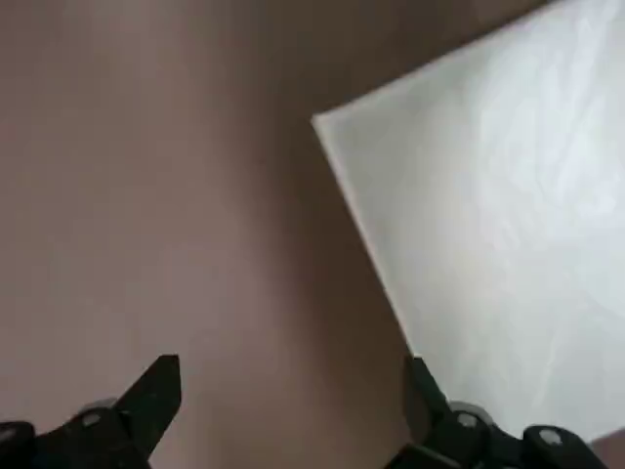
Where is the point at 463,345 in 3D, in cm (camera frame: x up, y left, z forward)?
(-11.7, -16.5, 41.7)

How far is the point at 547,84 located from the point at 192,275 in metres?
0.411

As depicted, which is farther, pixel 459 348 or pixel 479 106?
pixel 459 348

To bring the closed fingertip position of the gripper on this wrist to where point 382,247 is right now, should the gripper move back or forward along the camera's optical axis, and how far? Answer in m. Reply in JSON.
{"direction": "forward", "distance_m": 0.244}

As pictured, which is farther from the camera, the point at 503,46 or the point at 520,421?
the point at 520,421

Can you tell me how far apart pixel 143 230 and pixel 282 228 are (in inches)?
5.70

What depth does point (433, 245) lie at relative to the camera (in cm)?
40.0

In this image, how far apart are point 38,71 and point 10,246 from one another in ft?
0.586

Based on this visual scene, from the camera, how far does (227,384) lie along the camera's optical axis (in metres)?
0.418

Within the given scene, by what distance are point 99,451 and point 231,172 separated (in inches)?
12.97

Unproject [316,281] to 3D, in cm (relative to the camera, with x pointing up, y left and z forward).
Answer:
(-4.5, -0.3, 40.6)

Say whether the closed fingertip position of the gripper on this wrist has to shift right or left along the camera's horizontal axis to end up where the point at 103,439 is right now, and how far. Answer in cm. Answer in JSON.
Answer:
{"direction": "left", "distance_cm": 4.1}

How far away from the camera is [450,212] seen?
39.5cm

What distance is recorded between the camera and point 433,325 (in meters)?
0.414

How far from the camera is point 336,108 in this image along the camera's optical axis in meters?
0.381

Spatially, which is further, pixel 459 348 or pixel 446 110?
pixel 459 348

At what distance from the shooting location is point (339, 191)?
0.393 metres

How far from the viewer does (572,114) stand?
38.2cm

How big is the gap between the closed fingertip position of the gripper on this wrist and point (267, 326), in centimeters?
26.2

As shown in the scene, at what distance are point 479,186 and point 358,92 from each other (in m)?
0.158

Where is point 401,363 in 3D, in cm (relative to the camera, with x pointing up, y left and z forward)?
(-13.9, -9.8, 42.2)

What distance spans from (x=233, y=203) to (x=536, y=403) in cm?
40.7

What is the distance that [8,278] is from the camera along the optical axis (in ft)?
1.290

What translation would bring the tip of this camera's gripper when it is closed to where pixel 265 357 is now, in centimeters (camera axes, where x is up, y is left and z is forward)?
(-7.8, 4.6, 25.9)

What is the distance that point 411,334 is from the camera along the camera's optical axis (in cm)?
41.4
